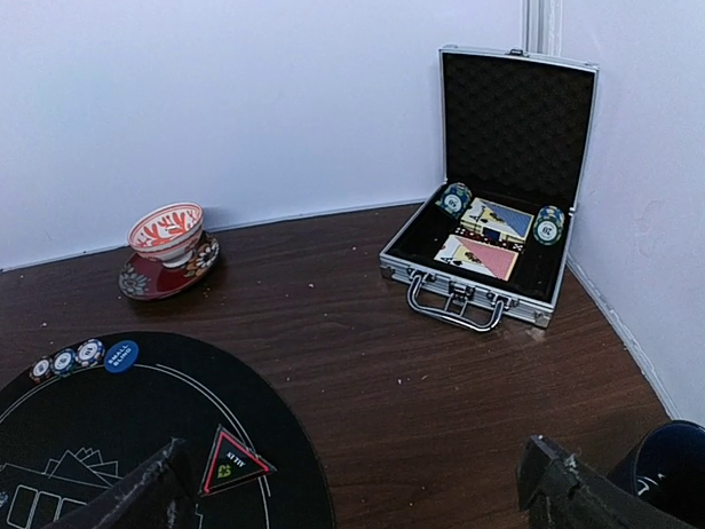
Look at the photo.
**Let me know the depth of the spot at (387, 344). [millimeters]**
Approximately 388 millimeters

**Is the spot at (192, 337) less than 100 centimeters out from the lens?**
Yep

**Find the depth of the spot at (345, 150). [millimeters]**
Approximately 570 millimeters

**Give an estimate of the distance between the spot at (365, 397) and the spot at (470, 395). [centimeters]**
Approximately 10 centimeters

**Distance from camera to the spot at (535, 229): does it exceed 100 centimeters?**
Nope

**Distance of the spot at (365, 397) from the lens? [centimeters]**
Approximately 34 centimeters

